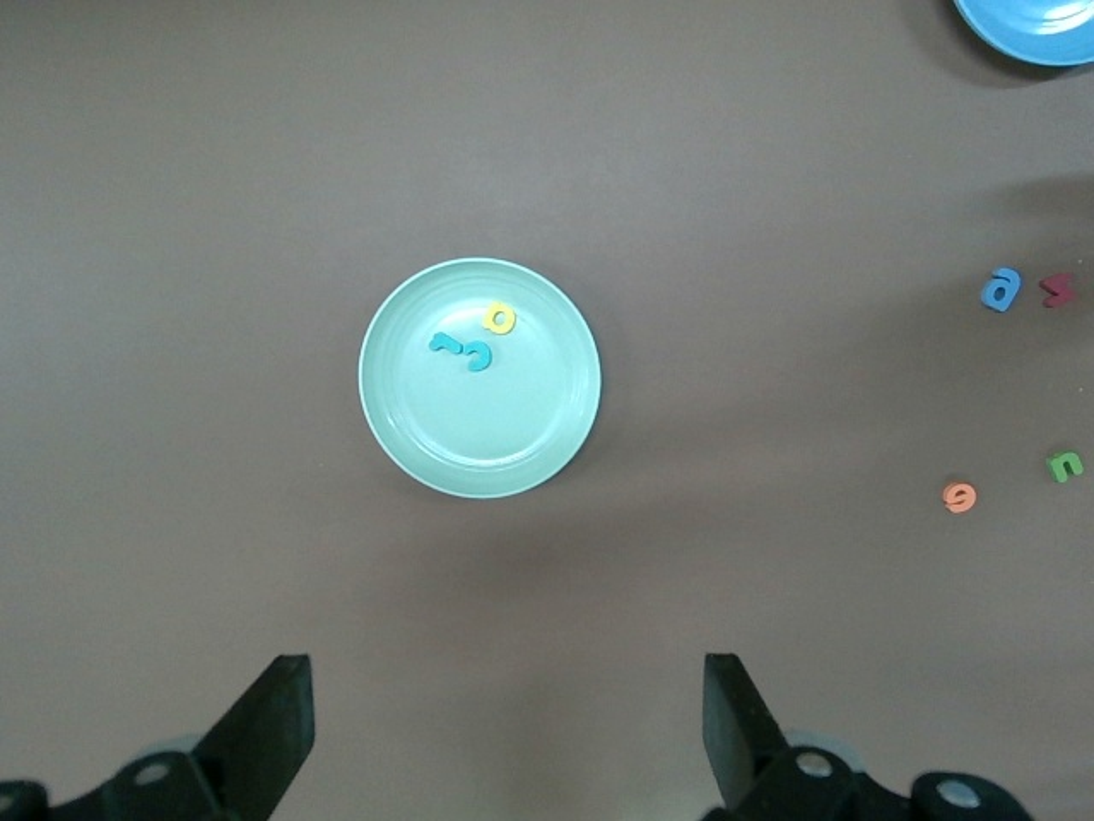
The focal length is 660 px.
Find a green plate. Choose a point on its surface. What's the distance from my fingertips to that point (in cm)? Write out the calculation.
Where the fingertips would meet: pixel (510, 668), depth ~ 16.4 cm
Green plate: pixel (476, 431), depth ~ 56.7 cm
Forward = object depth - fingertip depth = 56.7 - 16.4 = 40.3 cm
Right of the fingertips ~ -5.5 cm
Down from the fingertips ~ -5.0 cm
Total distance = sqrt(forward**2 + right**2 + down**2) = sqrt(40.3**2 + (-5.5)**2 + (-5.0)**2) = 41.0 cm
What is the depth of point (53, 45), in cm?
52.3
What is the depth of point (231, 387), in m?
0.569
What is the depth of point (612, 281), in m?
0.552
